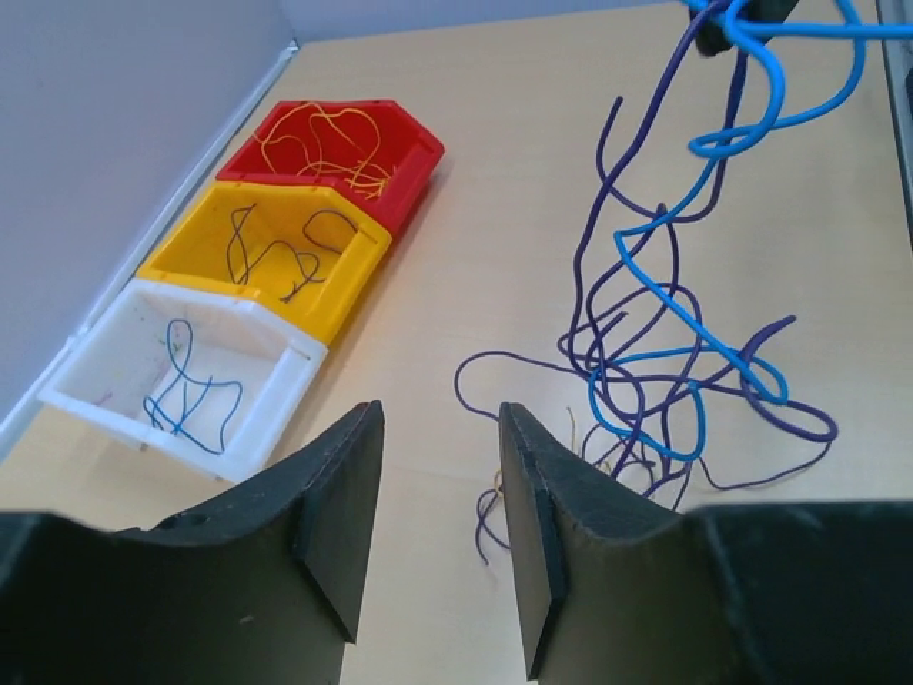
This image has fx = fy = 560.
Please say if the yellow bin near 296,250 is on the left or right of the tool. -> left
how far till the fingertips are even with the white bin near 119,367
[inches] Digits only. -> 7.8
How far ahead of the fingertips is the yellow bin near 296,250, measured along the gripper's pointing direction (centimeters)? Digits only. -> 33.8
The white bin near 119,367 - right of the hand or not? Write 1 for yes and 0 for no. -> 0
